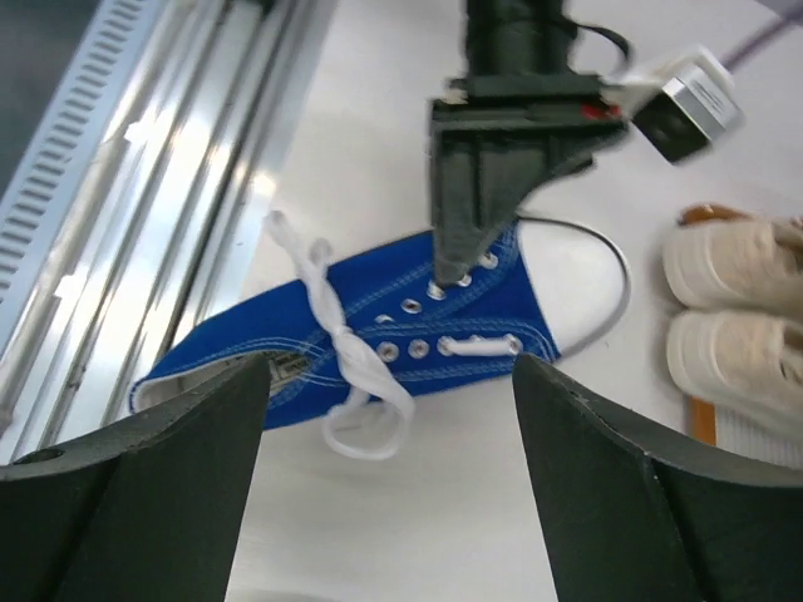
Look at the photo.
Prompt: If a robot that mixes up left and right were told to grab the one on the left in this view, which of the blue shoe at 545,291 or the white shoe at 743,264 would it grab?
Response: the white shoe

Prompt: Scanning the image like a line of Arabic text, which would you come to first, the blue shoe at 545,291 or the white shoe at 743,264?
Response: the white shoe

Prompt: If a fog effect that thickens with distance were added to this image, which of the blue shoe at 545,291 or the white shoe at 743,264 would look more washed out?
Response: the white shoe

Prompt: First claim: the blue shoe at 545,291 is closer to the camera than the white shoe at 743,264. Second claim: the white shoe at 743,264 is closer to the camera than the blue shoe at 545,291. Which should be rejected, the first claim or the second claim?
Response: the second claim

